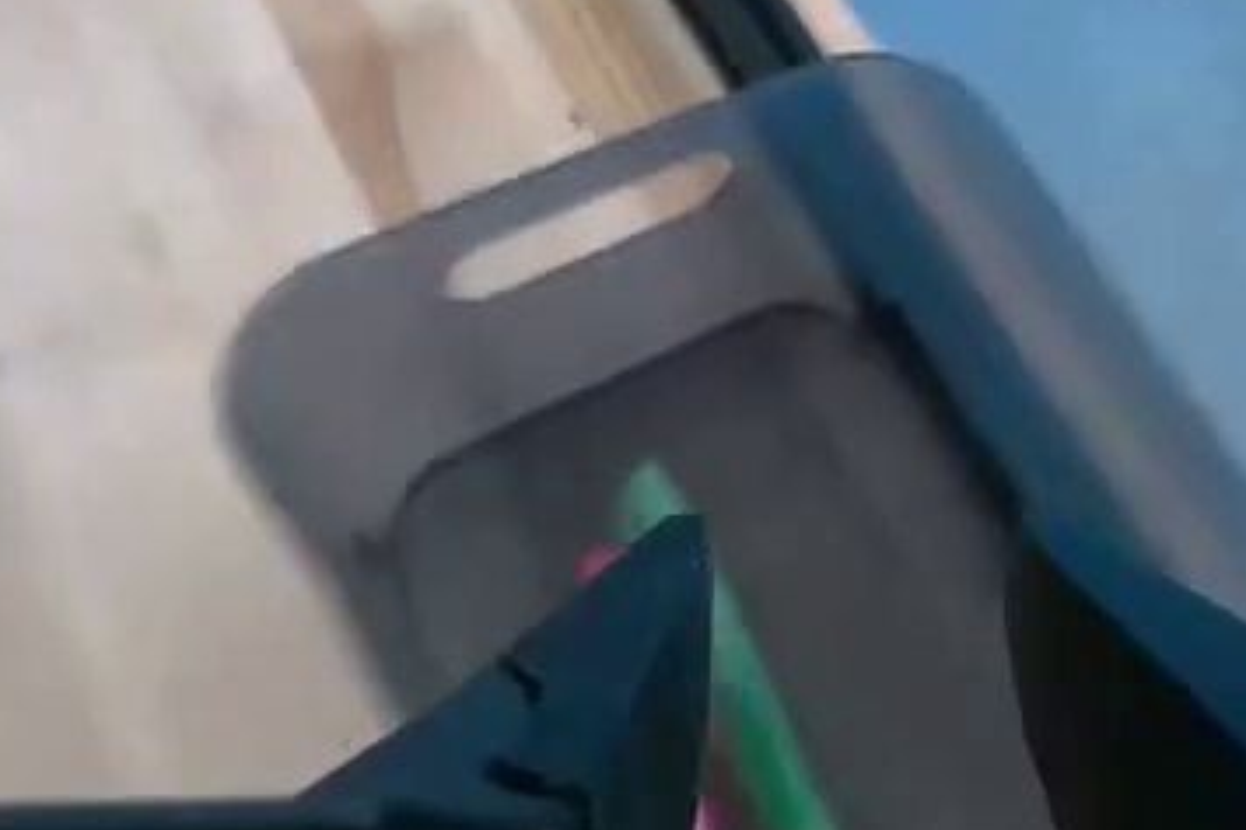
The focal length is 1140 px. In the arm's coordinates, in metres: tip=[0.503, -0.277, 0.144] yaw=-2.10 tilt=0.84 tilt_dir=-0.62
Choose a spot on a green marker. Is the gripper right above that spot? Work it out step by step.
Green marker: at (750, 723)
Going straight down, the gripper lands at: (754, 758)
Gap right in the image ≈ -0.001 m
Gap up in the image ≈ 0.006 m
Image right, in the arm's axes = (cos(yaw), sin(yaw)) = (cos(-2.10), sin(-2.10)) = (-0.505, -0.863)
Image up, in the arm's axes = (-sin(yaw), cos(yaw)) = (0.863, -0.505)
Move = gap right * image right + gap up * image up = -0.001 * (-0.505, -0.863) + 0.006 * (0.863, -0.505) = (0.006, -0.002) m
New position = tip + move = (0.503, -0.277) + (0.006, -0.002) = (0.509, -0.279) m
Distance to move = sqrt(0.006^2 + (-0.002)^2) = 0.006 m
Lined up (within 0.02 m)? 0.006 < 0.02, so yes
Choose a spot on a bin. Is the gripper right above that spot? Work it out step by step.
Bin: at (677, 225)
Going straight down, the gripper lands at: (754, 758)
Gap right in the image ≈ -0.020 m
Gap up in the image ≈ 0.124 m
Image right, in the arm's axes = (cos(yaw), sin(yaw)) = (cos(-2.10), sin(-2.10)) = (-0.505, -0.863)
Image up, in the arm's axes = (-sin(yaw), cos(yaw)) = (0.863, -0.505)
Move = gap right * image right + gap up * image up = -0.020 * (-0.505, -0.863) + 0.124 * (0.863, -0.505) = (0.117, -0.045) m
New position = tip + move = (0.503, -0.277) + (0.117, -0.045) = (0.620, -0.322) m
Distance to move = sqrt(0.117^2 + (-0.045)^2) = 0.125 m
Lined up (within 0.02 m)? 0.125 >= 0.02, so no
